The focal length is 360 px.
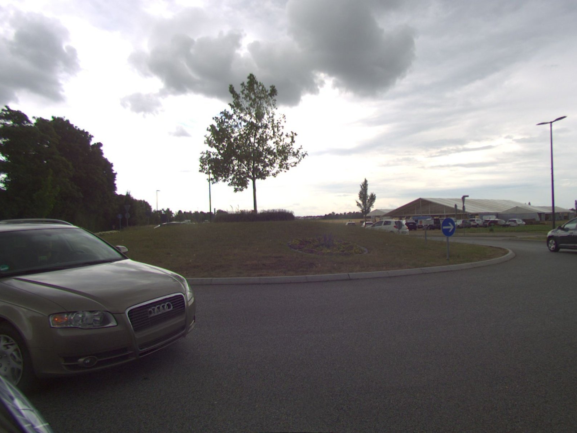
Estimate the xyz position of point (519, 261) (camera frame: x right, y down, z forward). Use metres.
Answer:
(7.30, 1.37, 11.20)

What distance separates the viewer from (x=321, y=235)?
14106 millimetres

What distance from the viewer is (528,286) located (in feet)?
23.2

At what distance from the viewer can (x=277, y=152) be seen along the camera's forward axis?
21.2 metres

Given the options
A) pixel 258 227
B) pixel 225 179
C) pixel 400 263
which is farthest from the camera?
pixel 225 179

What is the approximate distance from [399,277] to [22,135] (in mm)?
38174

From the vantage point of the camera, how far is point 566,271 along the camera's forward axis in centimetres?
891

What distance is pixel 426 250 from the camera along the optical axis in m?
12.7

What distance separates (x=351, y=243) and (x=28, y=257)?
9793 millimetres

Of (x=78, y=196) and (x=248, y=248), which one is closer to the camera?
(x=248, y=248)

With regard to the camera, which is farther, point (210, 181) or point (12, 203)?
point (12, 203)

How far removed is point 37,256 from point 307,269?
19.4ft

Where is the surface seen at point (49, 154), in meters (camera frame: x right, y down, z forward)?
(-25.21, -6.36, 38.74)

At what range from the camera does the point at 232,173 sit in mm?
19257

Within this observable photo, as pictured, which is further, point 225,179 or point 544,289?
point 225,179

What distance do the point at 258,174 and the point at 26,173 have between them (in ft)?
99.2

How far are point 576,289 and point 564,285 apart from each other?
0.36m

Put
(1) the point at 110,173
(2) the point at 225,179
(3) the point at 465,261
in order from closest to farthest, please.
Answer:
(3) the point at 465,261 < (2) the point at 225,179 < (1) the point at 110,173

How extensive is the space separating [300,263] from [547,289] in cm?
551

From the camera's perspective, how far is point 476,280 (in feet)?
25.3

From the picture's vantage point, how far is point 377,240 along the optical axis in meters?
13.8

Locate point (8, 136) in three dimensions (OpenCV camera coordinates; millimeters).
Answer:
(-25423, -7104, 33365)

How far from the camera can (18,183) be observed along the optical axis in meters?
33.2
